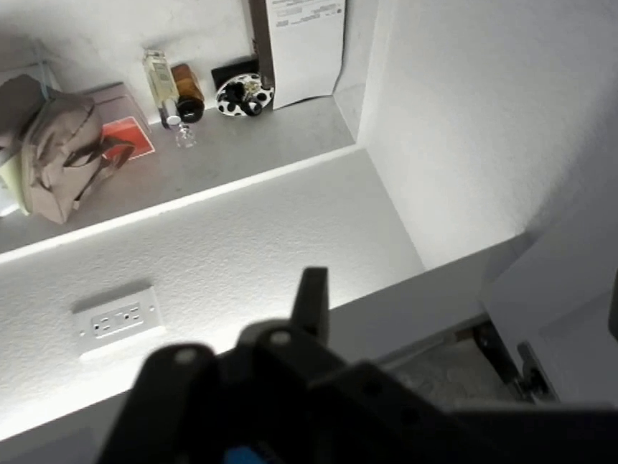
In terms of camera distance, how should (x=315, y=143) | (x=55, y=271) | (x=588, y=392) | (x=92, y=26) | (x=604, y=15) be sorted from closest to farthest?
(x=604, y=15), (x=588, y=392), (x=92, y=26), (x=55, y=271), (x=315, y=143)

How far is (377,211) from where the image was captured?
87.3cm

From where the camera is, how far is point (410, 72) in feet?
2.134

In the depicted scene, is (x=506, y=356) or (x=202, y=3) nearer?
(x=506, y=356)

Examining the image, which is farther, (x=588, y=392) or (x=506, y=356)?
(x=506, y=356)

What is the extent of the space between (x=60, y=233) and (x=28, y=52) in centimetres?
25.8

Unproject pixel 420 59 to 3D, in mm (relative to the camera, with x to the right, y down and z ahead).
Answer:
(133, -205, 613)

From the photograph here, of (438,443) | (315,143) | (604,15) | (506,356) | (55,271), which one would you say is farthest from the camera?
(315,143)

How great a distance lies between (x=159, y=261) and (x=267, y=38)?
0.366m

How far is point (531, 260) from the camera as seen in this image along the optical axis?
0.465 metres

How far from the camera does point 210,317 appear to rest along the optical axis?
0.802 metres

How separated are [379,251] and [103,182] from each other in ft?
1.468

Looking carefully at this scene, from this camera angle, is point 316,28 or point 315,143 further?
point 315,143

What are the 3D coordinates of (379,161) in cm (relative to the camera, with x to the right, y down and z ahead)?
(11.8, -11.7, 87.2)

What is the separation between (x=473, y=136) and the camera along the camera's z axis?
554 millimetres

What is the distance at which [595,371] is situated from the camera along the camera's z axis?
43.7 centimetres

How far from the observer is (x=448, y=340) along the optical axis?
0.541 metres

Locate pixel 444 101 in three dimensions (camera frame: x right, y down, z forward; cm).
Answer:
(15.5, -14.9, 58.8)

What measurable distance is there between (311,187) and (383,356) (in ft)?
1.513

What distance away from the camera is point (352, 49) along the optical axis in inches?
30.38

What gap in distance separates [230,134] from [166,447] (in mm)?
854

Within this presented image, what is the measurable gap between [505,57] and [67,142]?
53.4 centimetres

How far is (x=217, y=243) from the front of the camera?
0.845 m
